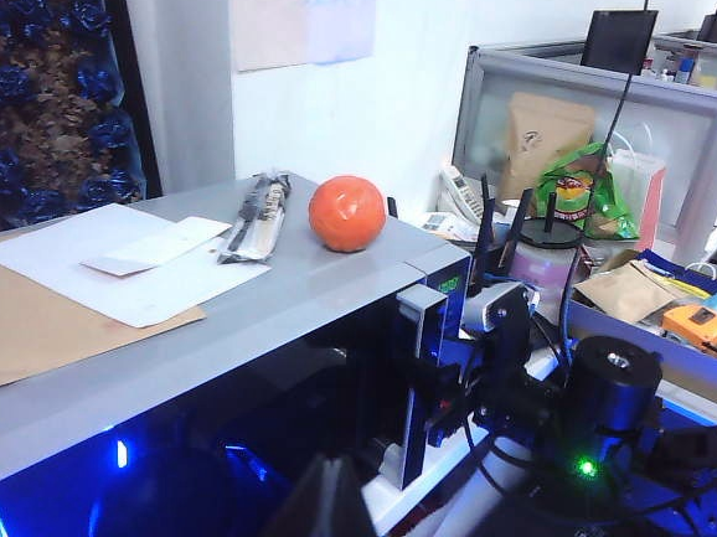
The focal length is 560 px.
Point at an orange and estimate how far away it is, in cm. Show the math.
Pixel: (347, 213)
Opposite edges: (309, 213), (386, 213)
Size in pixels = 386 - 309 = 77 px
Actual size ~ 7.5 cm
Distance = focal length * actual size / size in pixels = 560 * 7.5 / 77 = 54.5 cm
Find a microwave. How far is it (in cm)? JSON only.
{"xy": [166, 352], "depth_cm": 40.0}
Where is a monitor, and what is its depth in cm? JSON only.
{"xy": [618, 40], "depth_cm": 162.7}
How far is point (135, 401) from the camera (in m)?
0.357
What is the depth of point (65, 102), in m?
0.707
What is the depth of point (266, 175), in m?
0.692
